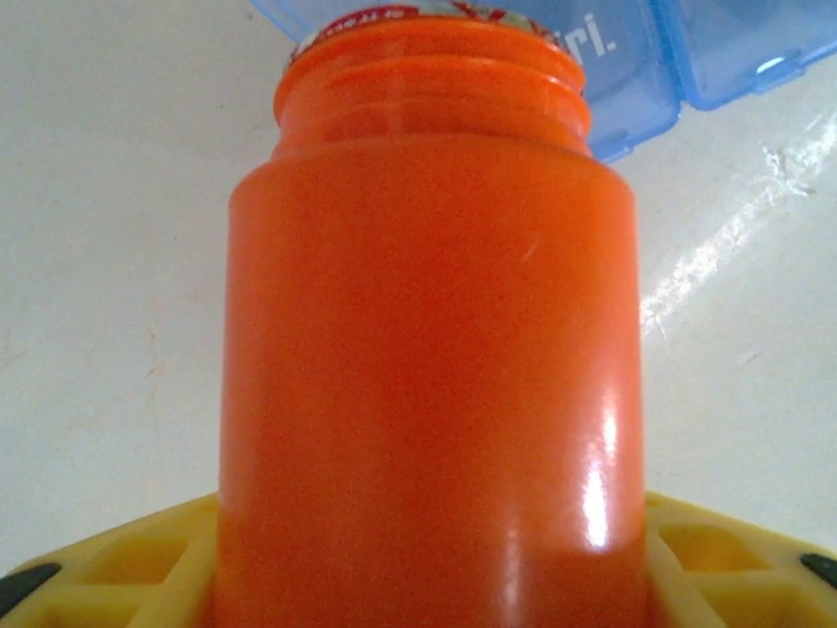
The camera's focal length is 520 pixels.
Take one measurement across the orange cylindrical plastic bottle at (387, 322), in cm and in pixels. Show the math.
Real span ~ 5.5 cm
Opposite edges: (226, 322), (637, 322)
Apparent span = 637 - 226 = 411 px
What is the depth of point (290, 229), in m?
0.062
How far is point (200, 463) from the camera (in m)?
0.179
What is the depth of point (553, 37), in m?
0.070
